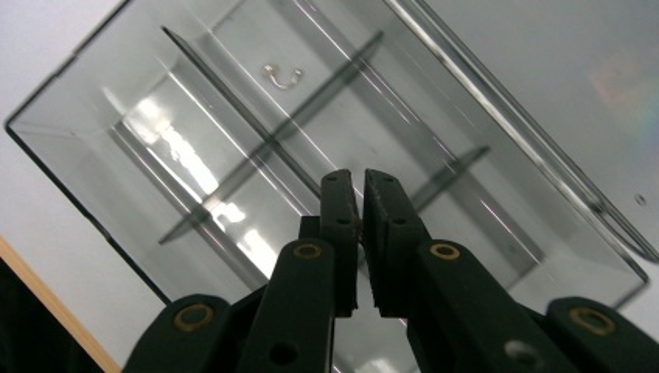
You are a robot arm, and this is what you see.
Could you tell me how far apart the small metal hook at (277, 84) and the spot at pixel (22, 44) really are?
The small metal hook at (277, 84) and the spot at pixel (22, 44) sit about 12.0 cm from each other.

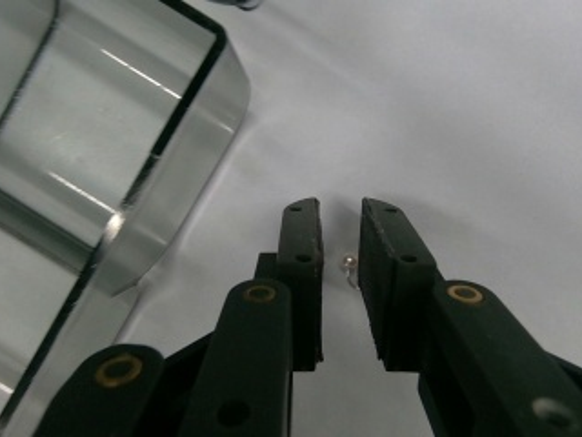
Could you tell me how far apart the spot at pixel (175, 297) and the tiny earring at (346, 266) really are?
The spot at pixel (175, 297) and the tiny earring at (346, 266) sit about 5.2 cm from each other.

